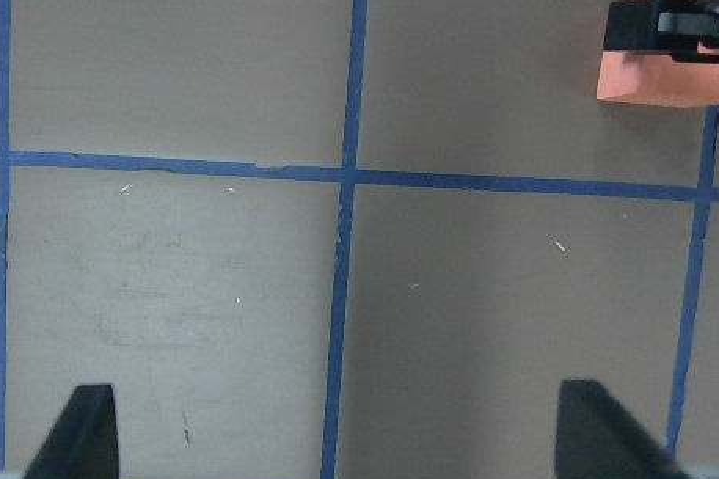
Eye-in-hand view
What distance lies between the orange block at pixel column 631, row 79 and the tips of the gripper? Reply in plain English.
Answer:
36.4 cm away.
